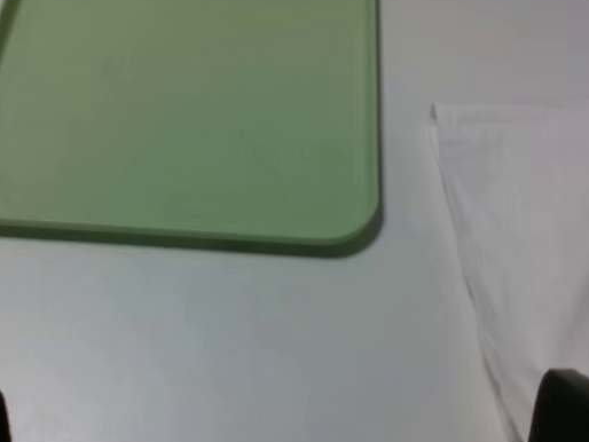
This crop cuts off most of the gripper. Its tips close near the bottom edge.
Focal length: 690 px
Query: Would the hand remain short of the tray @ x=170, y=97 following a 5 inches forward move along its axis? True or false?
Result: true
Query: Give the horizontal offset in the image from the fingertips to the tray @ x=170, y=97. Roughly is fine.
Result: The lateral shift required before the jaws line up with the tray @ x=170, y=97 is 2 inches to the left.
